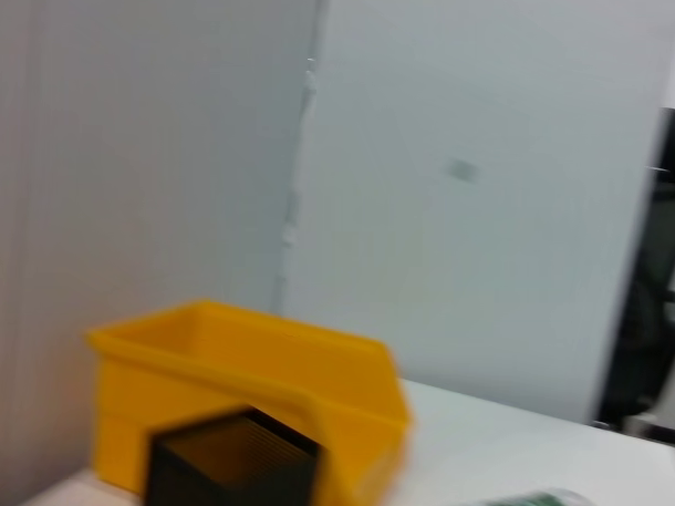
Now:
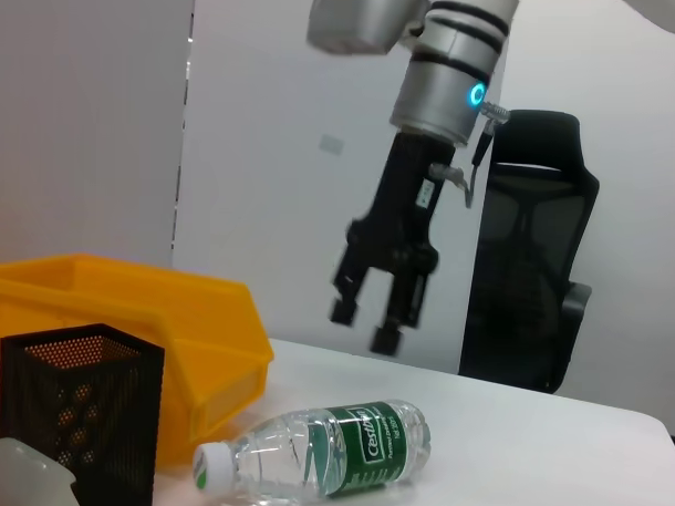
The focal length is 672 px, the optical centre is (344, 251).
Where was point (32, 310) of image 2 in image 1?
[169, 379]
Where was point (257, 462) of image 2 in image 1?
out of view
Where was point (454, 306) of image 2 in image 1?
[591, 349]
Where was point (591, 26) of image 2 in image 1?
out of view
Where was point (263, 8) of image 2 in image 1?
[388, 20]
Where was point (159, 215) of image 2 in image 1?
[272, 242]
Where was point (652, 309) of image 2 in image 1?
out of view
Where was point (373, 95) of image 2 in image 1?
[507, 116]
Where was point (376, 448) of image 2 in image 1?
out of view
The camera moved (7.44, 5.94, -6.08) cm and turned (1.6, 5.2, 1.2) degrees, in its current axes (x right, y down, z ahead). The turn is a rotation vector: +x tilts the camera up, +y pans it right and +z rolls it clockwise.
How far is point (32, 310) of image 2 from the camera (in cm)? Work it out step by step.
In image 1: (169, 379)
Lens distortion: small
With the camera's turn undone = (169, 379) rotated by (-1.6, -5.2, -1.2) degrees = (104, 407)
Shift in y = 407 - 310 = 97 px
Pixels from centre = 407 - 251 = 156 px
Depth = (focal length * move down - pixels from centre * move ahead) / shift = (672 * 5.94 - 156 * (-6.08)) / 97 = (3991.68 - (-948.48)) / 97 = 4940.16 / 97 = 50.9 cm
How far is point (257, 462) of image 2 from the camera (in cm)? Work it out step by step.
In image 1: out of view, so can't triangulate
Depth ≈ 45.0 cm
